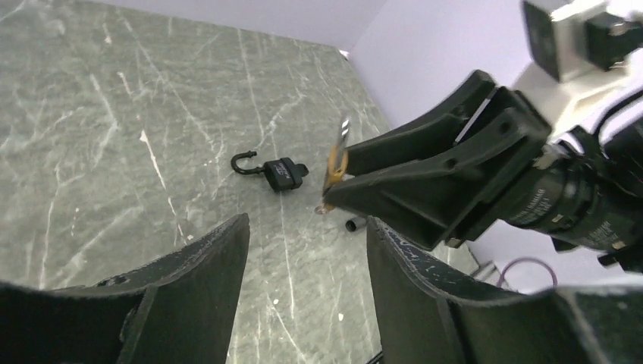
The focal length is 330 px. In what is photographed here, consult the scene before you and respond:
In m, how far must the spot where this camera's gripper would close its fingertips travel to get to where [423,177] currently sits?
0.082

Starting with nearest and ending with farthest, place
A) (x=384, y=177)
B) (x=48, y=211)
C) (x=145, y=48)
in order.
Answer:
(x=384, y=177) → (x=48, y=211) → (x=145, y=48)

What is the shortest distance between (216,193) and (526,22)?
415 millimetres

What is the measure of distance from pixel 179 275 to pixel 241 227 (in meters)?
0.055

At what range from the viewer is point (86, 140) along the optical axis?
0.417 m

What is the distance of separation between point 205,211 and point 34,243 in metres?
0.182

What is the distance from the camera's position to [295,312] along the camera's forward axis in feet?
1.475

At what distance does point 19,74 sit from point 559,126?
1.898ft

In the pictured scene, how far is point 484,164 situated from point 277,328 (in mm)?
346

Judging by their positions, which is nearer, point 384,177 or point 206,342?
point 206,342

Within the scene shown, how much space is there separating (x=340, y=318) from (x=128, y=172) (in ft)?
1.169

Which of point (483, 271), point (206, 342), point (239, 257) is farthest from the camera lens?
point (483, 271)

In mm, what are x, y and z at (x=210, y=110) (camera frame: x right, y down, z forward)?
(-189, -126, 560)

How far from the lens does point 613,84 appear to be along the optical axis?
0.530 ft

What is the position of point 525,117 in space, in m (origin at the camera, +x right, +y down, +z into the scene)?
(0.109, -0.036, 0.173)

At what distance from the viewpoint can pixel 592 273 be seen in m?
0.651

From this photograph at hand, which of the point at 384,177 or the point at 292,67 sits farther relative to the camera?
the point at 292,67

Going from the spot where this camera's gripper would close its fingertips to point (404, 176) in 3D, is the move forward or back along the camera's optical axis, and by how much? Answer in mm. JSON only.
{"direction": "forward", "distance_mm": 48}

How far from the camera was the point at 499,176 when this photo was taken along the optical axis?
0.583ft

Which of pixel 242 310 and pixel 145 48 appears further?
pixel 145 48

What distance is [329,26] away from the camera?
34.30 inches

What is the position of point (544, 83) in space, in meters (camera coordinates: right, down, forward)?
(0.128, -0.058, 0.185)

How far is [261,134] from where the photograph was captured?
0.594 metres

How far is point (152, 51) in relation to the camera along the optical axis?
556 mm

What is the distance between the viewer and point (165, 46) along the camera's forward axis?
581 millimetres

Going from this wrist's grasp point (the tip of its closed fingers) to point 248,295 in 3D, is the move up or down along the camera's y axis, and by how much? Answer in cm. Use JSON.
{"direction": "down", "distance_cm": 12.8}

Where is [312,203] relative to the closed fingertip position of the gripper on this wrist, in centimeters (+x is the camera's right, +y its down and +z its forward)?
(-0.9, 1.7, 42.4)
